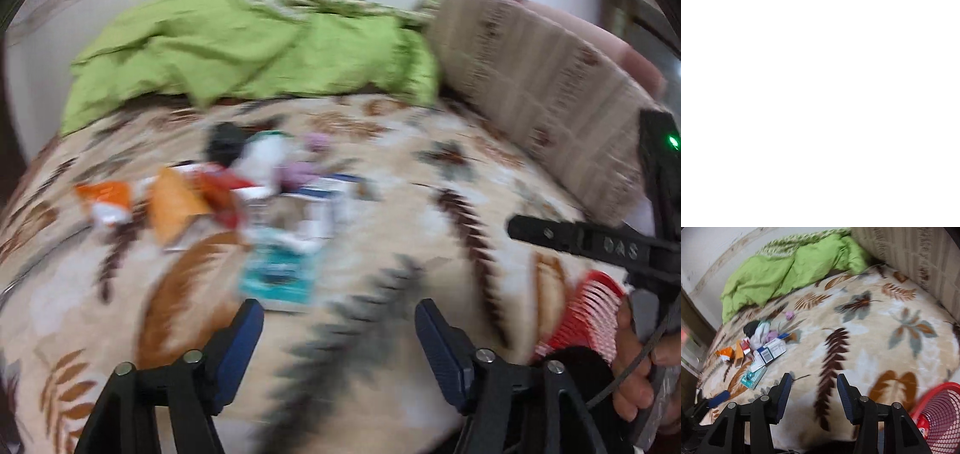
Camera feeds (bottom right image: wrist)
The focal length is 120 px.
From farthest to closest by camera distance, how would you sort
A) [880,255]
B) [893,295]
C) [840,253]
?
[840,253]
[880,255]
[893,295]

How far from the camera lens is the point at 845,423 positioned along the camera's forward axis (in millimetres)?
158

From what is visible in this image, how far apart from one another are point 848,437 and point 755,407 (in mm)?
173

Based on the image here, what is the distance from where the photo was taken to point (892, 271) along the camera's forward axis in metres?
0.46

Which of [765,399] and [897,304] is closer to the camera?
[765,399]

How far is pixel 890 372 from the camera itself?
7.12 inches

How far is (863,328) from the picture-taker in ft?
0.89

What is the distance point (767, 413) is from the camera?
0.06 m

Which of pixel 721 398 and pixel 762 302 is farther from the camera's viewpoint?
pixel 762 302

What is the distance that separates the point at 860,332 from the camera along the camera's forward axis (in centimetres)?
26.6

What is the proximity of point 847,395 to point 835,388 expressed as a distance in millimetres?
123

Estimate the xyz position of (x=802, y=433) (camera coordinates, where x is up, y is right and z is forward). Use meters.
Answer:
(-0.169, -0.031, 0.163)

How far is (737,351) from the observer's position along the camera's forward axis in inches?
12.83

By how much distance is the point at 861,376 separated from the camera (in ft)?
0.65

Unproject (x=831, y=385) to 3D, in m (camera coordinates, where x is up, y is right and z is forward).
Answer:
(-0.083, 0.022, 0.204)

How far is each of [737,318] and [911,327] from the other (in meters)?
0.87

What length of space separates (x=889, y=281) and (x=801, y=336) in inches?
17.17

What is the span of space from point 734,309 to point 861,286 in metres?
0.74

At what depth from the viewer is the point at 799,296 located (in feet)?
1.72

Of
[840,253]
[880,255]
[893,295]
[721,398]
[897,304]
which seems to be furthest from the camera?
[840,253]

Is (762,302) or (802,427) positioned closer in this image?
(802,427)

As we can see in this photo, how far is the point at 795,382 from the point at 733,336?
497 millimetres

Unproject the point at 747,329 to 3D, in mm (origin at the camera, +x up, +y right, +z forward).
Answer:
(39, -241, 333)
